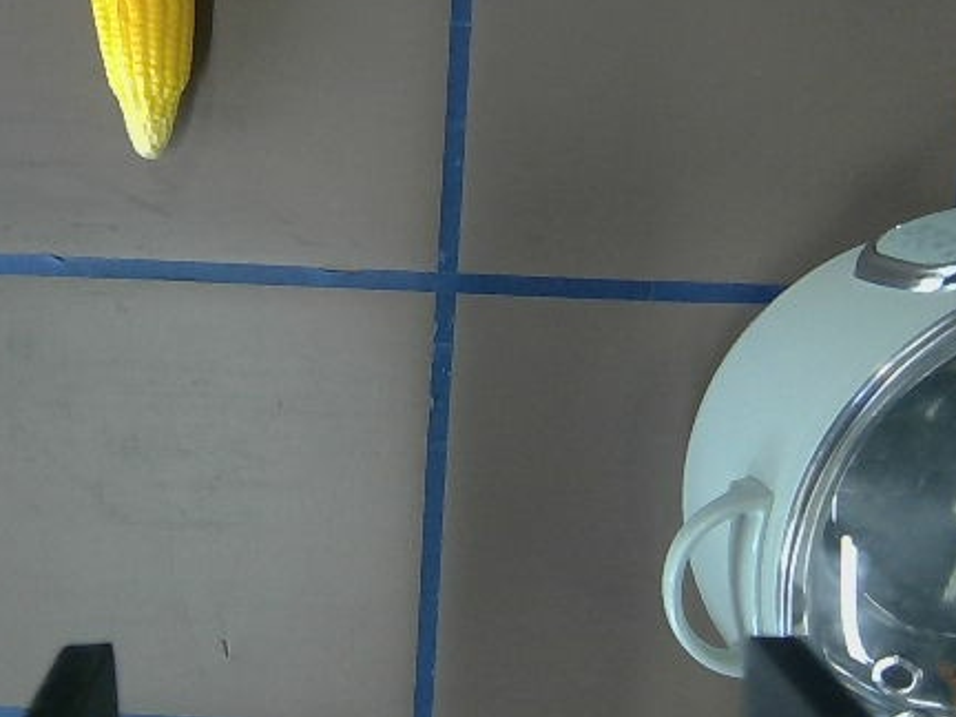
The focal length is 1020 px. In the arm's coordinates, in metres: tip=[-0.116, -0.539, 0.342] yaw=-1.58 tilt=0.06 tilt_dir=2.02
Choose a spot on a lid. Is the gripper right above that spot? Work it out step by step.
Lid: at (915, 580)
Spot straight below the gripper: (403, 321)
Gap right in the picture ≈ 0.218 m
Gap up in the picture ≈ -0.102 m
Picture right, in the arm's axes = (cos(yaw), sin(yaw)) = (cos(-1.58), sin(-1.58)) = (-0.009, -1.000)
Picture up, in the arm's axes = (-sin(yaw), cos(yaw)) = (1.000, -0.009)
Move = gap right × picture right + gap up × picture up = 0.218 × (-0.009, -1.000) + (-0.102) × (1.000, -0.009) = (-0.104, -0.217) m
Target = tip + move = (-0.116, -0.539) + (-0.104, -0.217) = (-0.220, -0.756) m
Length of the move = √((-0.104)² + (-0.217)²) = 0.241 m
Lined up (within 0.02 m)? 0.241 ≥ 0.02, so no
